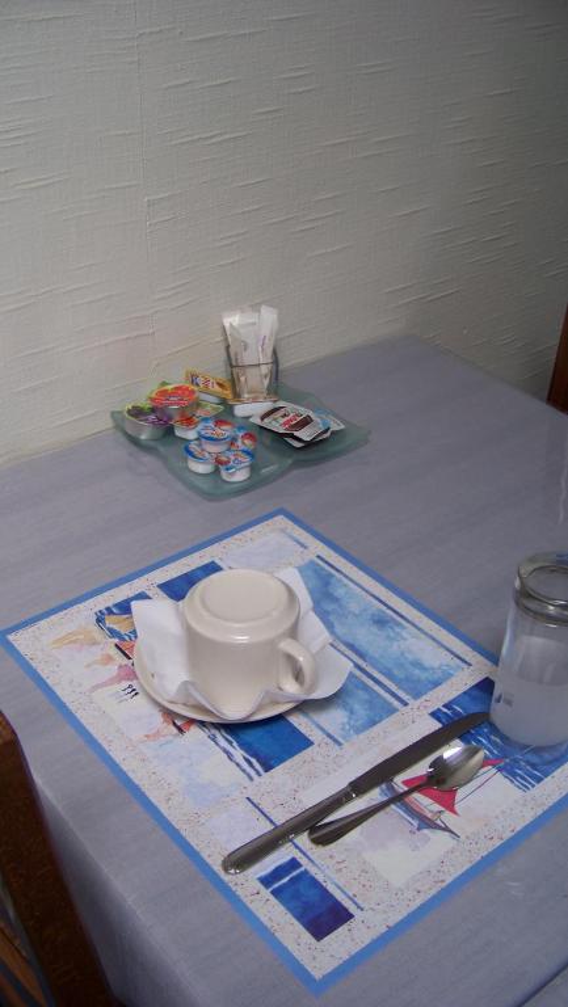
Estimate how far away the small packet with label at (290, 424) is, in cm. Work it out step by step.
Opposite edges: (251, 418), (330, 429)
True size across the line of sight: about 9.5 cm
Size in the image = sqrt((330 - 251)^2 + (429 - 418)^2) = 80 px
Focal length: about 960 px
Depth = focal length * true size / size in the image = 960 * 9.5 / 80 = 114.0 cm
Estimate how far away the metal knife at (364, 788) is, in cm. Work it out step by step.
Opposite edges: (223, 870), (482, 712)
True size across the line of sight: about 22.8 cm
Size in the image = sqrt((482 - 223)^2 + (870 - 712)^2) = 303 px
Depth = focal length * true size / size in the image = 960 * 22.8 / 303 = 72.2 cm
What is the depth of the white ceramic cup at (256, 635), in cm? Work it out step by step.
Opposite edges: (243, 568), (243, 718)
True size across the line of sight: about 11.8 cm
Size in the image = 718 - 568 = 150 px
Depth = focal length * true size / size in the image = 960 * 11.8 / 150 = 75.5 cm
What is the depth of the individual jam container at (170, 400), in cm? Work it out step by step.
Opposite edges: (149, 400), (197, 400)
True size across the line of sight: about 5.7 cm
Size in the image = 197 - 149 = 48 px
Depth = focal length * true size / size in the image = 960 * 5.7 / 48 = 114.0 cm
